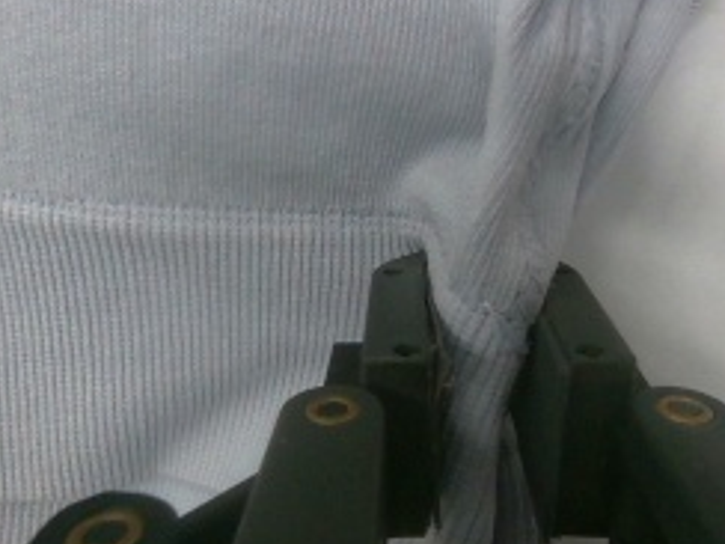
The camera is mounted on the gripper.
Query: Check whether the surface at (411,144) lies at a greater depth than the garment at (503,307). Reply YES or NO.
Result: YES
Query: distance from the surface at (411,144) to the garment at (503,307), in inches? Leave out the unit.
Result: 1.5
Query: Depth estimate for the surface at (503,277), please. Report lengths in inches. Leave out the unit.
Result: 3.3
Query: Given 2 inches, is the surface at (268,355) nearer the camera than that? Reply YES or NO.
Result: NO
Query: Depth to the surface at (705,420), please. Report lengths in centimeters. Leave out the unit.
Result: 6.6
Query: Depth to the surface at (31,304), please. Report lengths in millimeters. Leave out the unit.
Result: 118
